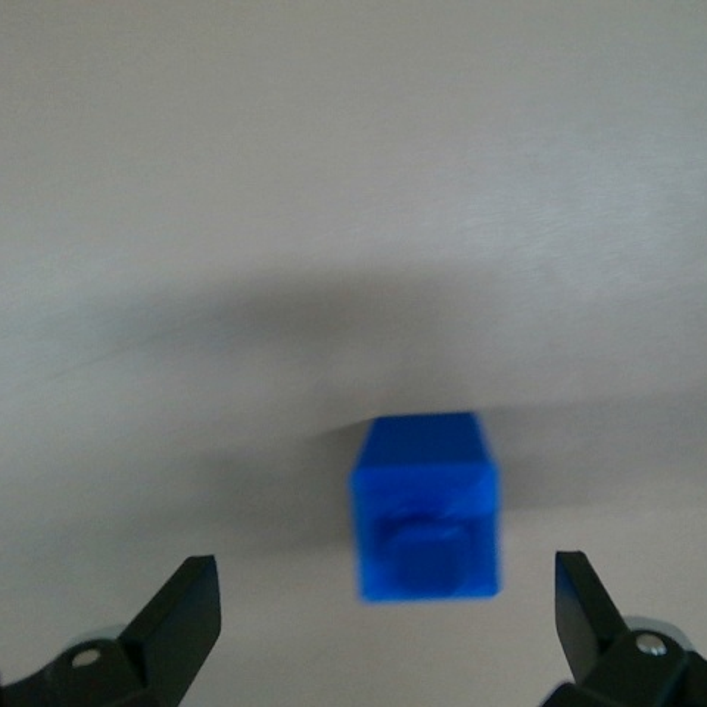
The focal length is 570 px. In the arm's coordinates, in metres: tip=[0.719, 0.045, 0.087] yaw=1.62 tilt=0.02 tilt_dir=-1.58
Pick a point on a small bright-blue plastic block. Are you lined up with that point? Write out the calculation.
Small bright-blue plastic block: pixel (426, 479)
Where the gripper would land: (398, 516)
Error right in the picture ≈ 0.009 m
Error up in the picture ≈ 0.011 m
Picture right, in the arm's axes = (cos(yaw), sin(yaw)) = (cos(1.62), sin(1.62)) = (-0.049, 0.999)
Picture up, in the arm's axes = (-sin(yaw), cos(yaw)) = (-0.999, -0.049)
Move = error right · picture right + error up · picture up = 0.009 · (-0.049, 0.999) + 0.011 · (-0.999, -0.049) = (-0.011, 0.008) m
New position = tip + move = (0.719, 0.045) + (-0.011, 0.008) = (0.708, 0.053) m
Distance to move = √((-0.011)² + 0.008²) = 0.014 m
Lined up (within 0.02 m)? 0.014 < 0.02, so yes
